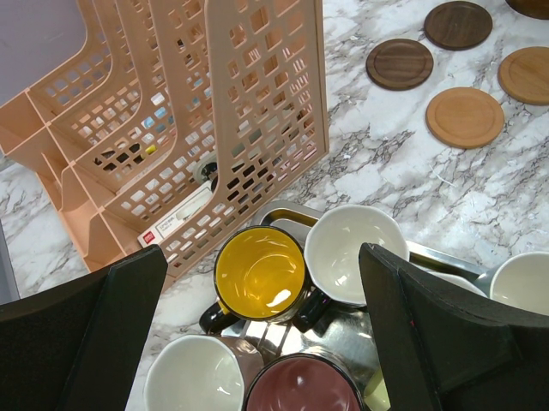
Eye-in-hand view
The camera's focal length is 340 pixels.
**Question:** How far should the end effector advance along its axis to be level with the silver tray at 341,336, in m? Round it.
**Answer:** About 0.04 m along the axis.

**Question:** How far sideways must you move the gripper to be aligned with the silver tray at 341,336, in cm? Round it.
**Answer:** My estimate is 8 cm to the right.

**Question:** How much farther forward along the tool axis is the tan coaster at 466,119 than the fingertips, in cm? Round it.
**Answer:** 27 cm forward.

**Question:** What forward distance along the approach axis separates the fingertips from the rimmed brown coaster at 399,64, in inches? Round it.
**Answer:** Looks like 15 in.

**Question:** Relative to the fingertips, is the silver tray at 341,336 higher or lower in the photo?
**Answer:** The silver tray at 341,336 is lower in the photo.

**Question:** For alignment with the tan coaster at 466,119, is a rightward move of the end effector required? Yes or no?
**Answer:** yes

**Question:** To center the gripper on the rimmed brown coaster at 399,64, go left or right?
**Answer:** The answer is right.

